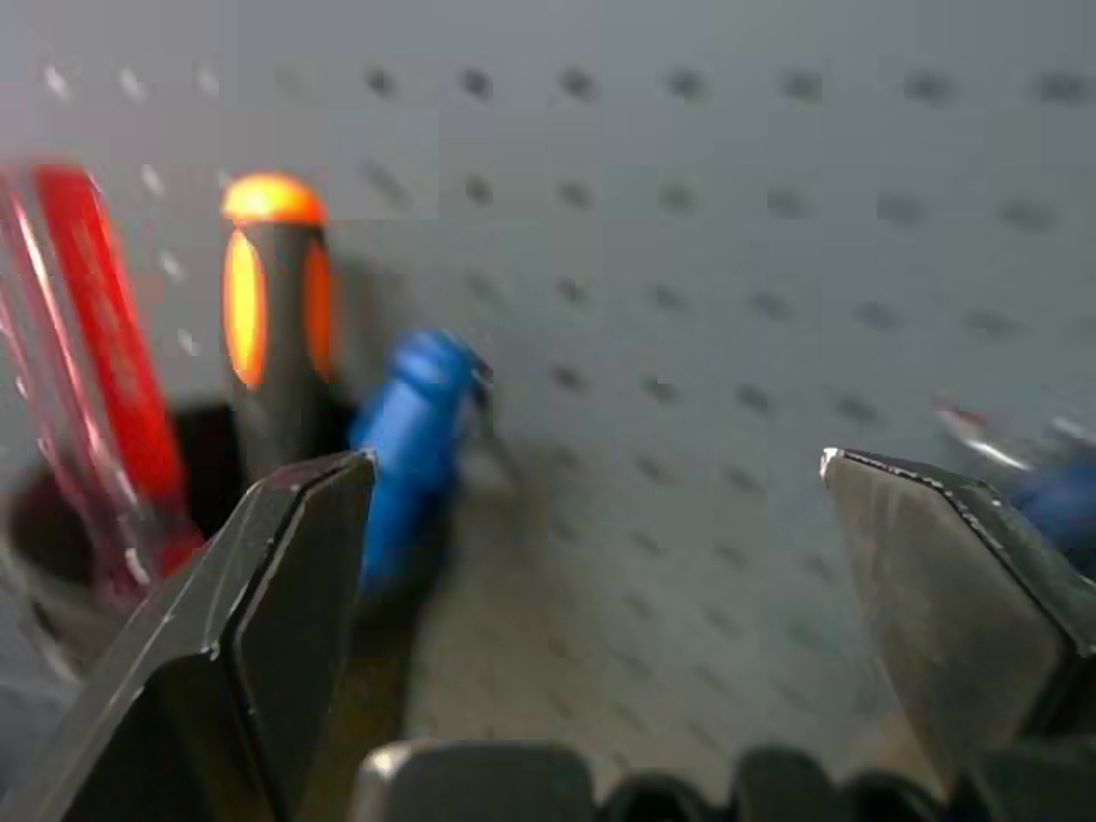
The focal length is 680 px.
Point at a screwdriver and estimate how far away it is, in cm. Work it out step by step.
Location: (279, 326)
Endpoints: (225, 328), (333, 323)
Apparent size = sqrt((333 - 225)^2 + (328 - 323)^2) = 108 px
True size ≈ 2.6 cm
Depth = focal length * true size / apparent size = 680 * 2.6 / 108 = 16.4 cm
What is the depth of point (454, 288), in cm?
20.0
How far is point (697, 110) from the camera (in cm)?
16.4
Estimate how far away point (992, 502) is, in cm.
7.7
